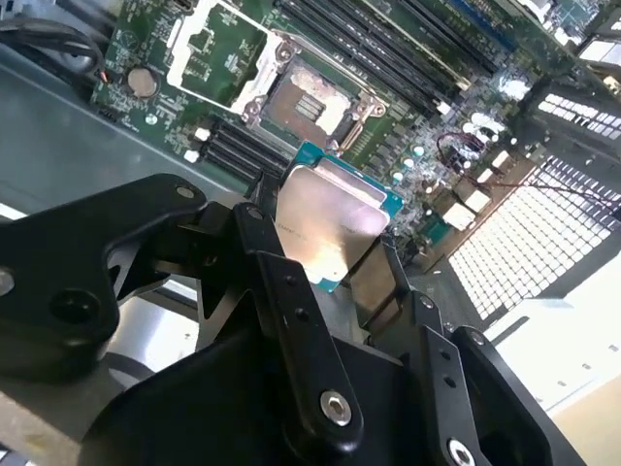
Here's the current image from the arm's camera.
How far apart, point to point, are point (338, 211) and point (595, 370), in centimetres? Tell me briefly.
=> The estimated distance from point (595, 370) to point (338, 211) is 54.8 centimeters.
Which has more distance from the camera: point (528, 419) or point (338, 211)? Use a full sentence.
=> Comparing point (528, 419) and point (338, 211), the more distant object is point (338, 211).
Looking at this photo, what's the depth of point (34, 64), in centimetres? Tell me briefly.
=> Measured from the camera, point (34, 64) is 29.4 centimeters away.
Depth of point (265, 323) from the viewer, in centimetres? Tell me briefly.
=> The camera depth at point (265, 323) is 7.7 centimeters.
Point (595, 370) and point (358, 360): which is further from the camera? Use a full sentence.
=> Of point (595, 370) and point (358, 360), the one with the larger depth is point (595, 370).
